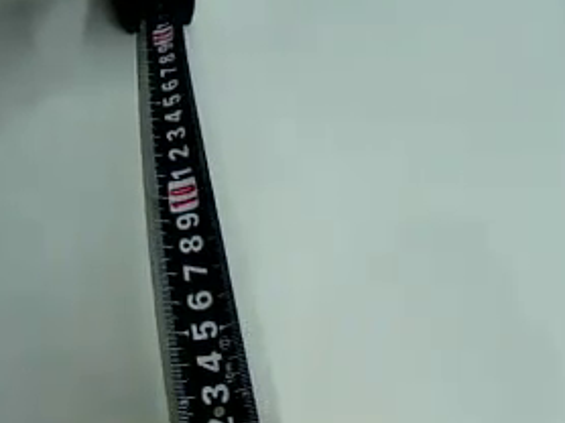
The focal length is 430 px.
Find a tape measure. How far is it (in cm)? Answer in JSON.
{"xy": [206, 363], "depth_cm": 12.7}
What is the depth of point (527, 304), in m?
0.14
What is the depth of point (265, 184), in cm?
16.7
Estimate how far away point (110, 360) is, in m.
0.14
